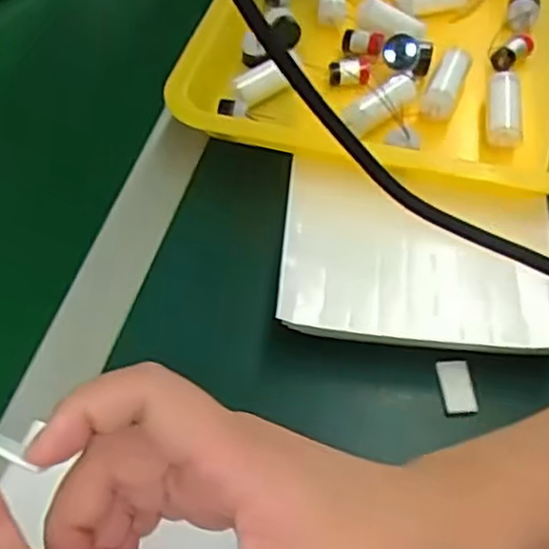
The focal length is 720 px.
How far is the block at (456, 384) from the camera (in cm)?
38.5
